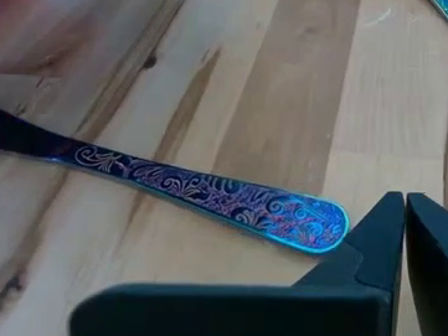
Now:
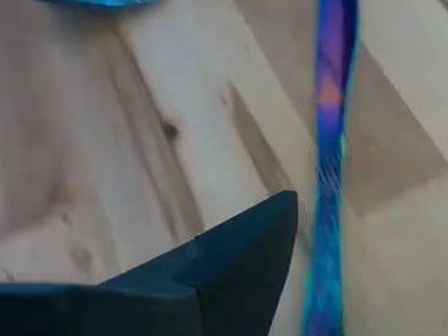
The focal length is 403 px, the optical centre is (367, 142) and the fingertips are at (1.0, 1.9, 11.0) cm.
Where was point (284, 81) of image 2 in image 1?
[257, 66]
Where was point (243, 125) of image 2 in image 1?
[197, 80]
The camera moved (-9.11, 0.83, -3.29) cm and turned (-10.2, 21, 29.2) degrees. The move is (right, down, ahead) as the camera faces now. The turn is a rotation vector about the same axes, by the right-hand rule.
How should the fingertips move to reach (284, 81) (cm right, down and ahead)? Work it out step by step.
Match in image 1: (257, 66)
Lens distortion: small
Corrected for the turn = (257, 66) rotated by (10.2, -21, -29.2) degrees = (16, 91)
Parallax in x = 16 − 284 = -268 px
Pixels from centre = 16 − 367 = -351 px
Depth = (focal length × move right − pixels from centre × move ahead) ÷ parallax = (403 × (-9.11) − (-351) × (-3.29)) ÷ (-268) = (-3671.33 − 1154.79) ÷ (-268) = -4826.12 ÷ (-268) = 18.0 cm
Right of the camera = (x − centre x) × depth ÷ focal length = (284 − 367) × 18.0 ÷ 403 = -3.7 cm
Down from the camera = (y − centre y) × depth ÷ focal length = (81 − 142) × 18.0 ÷ 403 = -2.7 cm
From the fingertips = (right, down, depth) − fingertips = (-3.7, -2.7, 18.0) − (1.0, 1.9, 11.0) = (-4.7, -4.6, 7.0) cm
Between the fingers? no
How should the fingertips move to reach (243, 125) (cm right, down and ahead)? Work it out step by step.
Match in image 1: (197, 80)
Lens distortion: small
Corrected for the turn = (197, 80) rotated by (10.2, -21, -29.2) degrees = (-57, 145)
Parallax in x = -57 − 243 = -300 px
Pixels from centre = -57 − 367 = -424 px
Depth = (focal length × move right − pixels from centre × move ahead) ÷ parallax = (403 × (-9.11) − (-424) × (-3.29)) ÷ (-300) = (-3671.33 − 1394.96) ÷ (-300) = -5066.29 ÷ (-300) = 16.9 cm
Right of the camera = (x − centre x) × depth ÷ focal length = (243 − 367) × 16.9 ÷ 403 = -5.2 cm
Down from the camera = (y − centre y) × depth ÷ focal length = (125 − 142) × 16.9 ÷ 403 = -0.7 cm
From the fingertips = (right, down, depth) − fingertips = (-5.2, -0.7, 16.9) − (1.0, 1.9, 11.0) = (-6.2, -2.6, 5.9) cm
Between the fingers? no
